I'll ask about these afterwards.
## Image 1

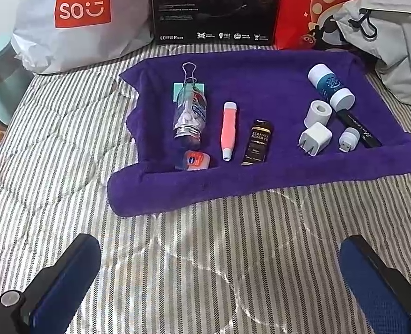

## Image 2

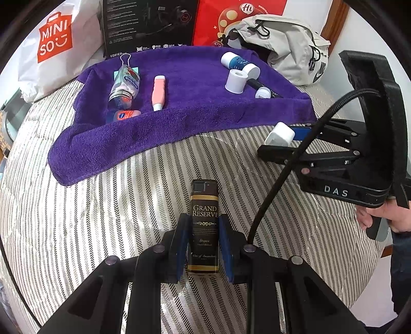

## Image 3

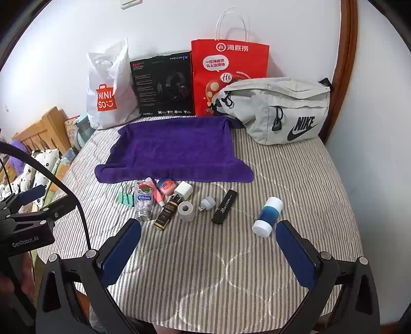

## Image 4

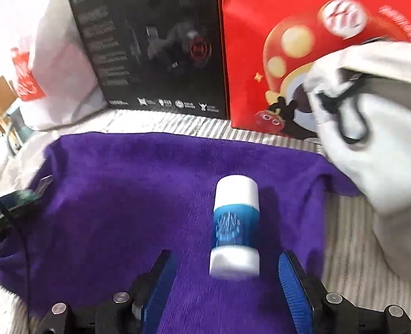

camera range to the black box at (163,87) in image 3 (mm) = 464
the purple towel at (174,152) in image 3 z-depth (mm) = 420
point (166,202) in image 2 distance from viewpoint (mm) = 130
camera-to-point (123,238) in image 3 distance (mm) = 81
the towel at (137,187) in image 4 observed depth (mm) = 229
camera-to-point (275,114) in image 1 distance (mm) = 369
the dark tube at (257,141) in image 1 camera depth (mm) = 330
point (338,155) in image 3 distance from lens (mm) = 518
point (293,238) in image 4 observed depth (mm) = 166
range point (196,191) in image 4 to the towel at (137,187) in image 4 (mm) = 66
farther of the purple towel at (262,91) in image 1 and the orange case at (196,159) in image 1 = purple towel
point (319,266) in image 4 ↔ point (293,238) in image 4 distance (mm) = 44
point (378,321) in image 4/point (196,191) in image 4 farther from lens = point (196,191) in image 4
